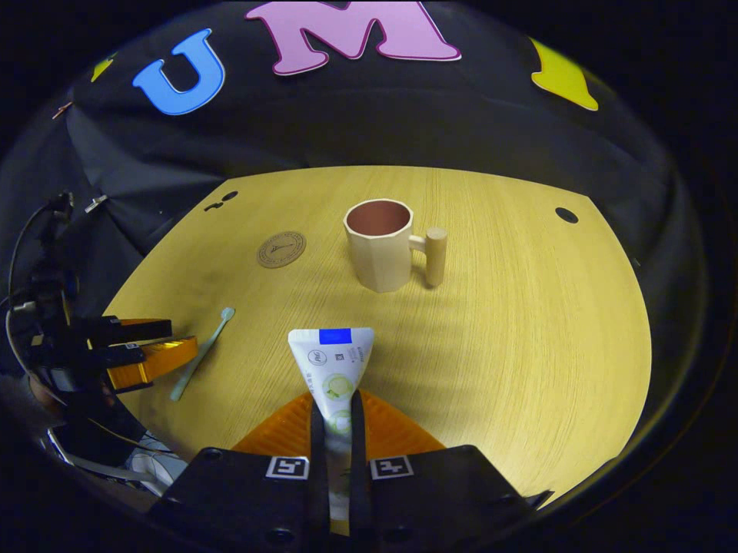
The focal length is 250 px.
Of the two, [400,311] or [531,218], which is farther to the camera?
[531,218]

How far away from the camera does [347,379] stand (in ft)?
0.395

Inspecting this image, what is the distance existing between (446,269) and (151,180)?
1.006 metres

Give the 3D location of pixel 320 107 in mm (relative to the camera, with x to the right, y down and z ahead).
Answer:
(-88, -417, 411)

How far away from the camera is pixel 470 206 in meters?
0.423

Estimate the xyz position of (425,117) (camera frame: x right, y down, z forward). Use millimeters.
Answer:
(130, -368, 400)

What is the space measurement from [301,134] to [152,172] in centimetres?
62.0

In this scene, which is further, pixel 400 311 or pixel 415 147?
pixel 415 147

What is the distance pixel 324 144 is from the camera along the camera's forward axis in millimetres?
525

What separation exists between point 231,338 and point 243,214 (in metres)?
0.370

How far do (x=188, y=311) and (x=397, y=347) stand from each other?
0.346 m

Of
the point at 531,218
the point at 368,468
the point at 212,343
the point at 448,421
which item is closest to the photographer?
the point at 368,468

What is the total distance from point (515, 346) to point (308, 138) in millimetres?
626

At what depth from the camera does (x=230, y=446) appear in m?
0.185

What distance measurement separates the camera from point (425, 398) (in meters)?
0.218

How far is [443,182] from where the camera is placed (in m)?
0.492

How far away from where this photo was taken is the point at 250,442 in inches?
2.87

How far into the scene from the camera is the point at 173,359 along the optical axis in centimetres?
18.6

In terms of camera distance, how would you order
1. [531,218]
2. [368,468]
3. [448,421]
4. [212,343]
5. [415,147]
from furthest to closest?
[415,147] → [531,218] → [212,343] → [448,421] → [368,468]

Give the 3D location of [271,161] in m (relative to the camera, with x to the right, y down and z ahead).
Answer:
(-0.267, -0.381, 0.604)

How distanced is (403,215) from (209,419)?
374 millimetres

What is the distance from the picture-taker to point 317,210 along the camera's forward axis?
47.3cm

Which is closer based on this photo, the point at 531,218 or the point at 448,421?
the point at 448,421
